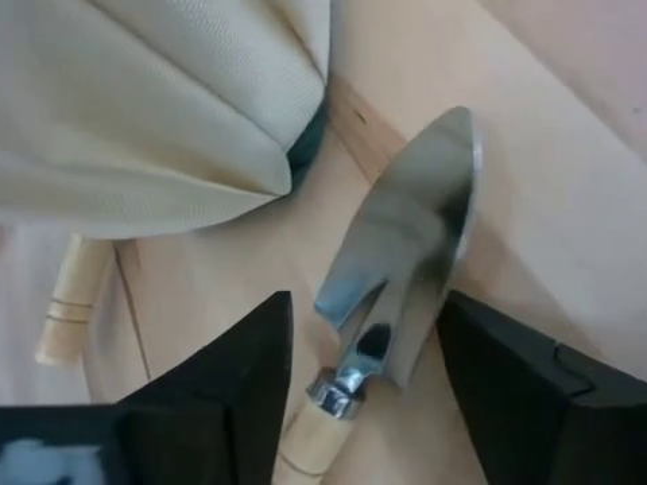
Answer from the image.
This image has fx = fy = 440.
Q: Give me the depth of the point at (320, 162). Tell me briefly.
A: The z-distance from the camera to the point at (320, 162) is 13.9 centimetres.
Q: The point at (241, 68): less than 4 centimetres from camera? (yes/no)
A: no
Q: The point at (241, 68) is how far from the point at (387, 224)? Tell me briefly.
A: The estimated distance from the point at (241, 68) to the point at (387, 224) is 5.1 centimetres.
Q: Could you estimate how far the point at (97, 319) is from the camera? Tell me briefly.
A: The point at (97, 319) appears at a camera distance of 20.5 centimetres.
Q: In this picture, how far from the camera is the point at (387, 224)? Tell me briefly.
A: The estimated depth of the point at (387, 224) from the camera is 10.0 centimetres.
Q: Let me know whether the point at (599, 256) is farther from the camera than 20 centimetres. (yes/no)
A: no
